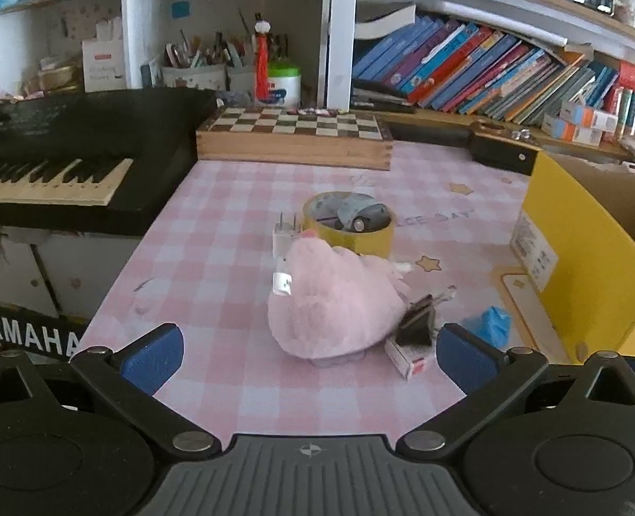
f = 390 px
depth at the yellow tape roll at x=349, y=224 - 35 centimetres
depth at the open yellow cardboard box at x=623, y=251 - 22 centimetres
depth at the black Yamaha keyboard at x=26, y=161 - 50 centimetres
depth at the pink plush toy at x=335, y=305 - 24 centimetres
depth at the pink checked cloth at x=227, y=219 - 43 centimetres
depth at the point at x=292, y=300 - 24 centimetres
